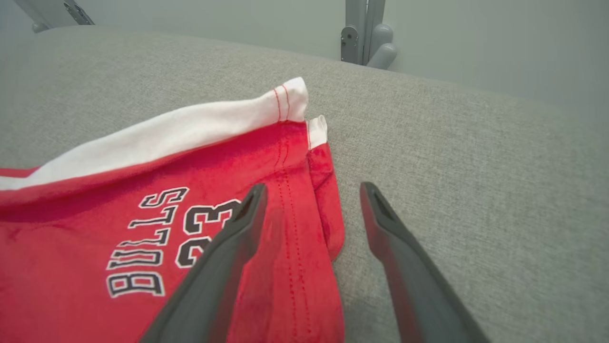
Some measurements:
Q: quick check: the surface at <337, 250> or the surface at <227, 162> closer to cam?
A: the surface at <337, 250>
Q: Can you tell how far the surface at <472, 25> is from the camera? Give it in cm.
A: 37.5cm
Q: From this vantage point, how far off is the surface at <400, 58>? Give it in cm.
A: 47.4cm
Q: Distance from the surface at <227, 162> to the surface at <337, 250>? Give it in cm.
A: 8.5cm
